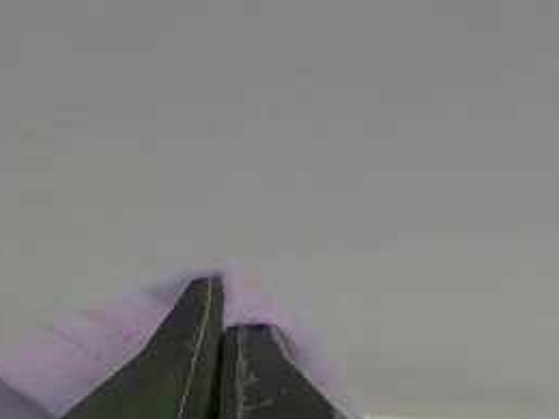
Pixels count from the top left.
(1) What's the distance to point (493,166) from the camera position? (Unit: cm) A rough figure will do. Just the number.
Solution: 41
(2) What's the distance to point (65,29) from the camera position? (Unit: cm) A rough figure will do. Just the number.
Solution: 34
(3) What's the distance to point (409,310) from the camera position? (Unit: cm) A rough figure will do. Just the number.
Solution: 50
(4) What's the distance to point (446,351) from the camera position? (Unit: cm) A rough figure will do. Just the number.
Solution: 54
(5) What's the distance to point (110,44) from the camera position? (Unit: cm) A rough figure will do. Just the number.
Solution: 34
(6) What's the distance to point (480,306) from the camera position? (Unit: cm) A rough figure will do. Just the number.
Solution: 51
